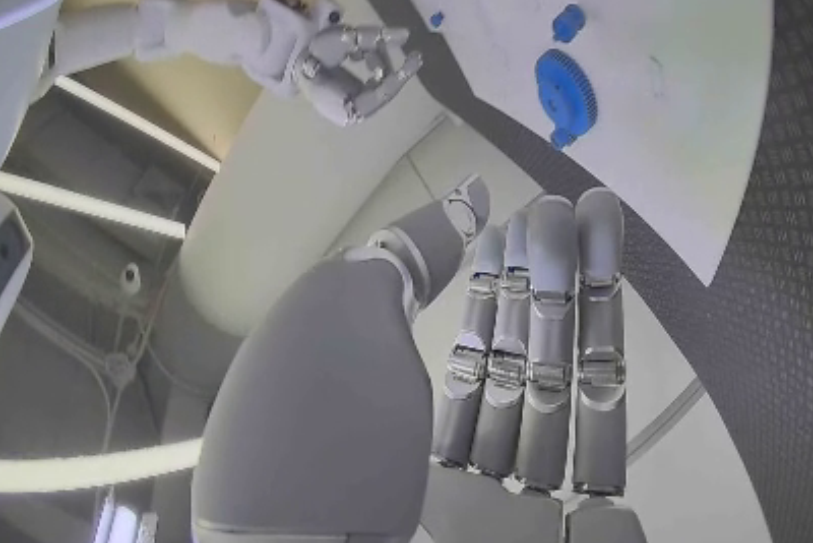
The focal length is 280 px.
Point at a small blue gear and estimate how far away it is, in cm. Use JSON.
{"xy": [566, 96], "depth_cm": 16.5}
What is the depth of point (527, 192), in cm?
115.3
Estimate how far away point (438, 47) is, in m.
0.374
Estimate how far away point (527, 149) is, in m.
0.358
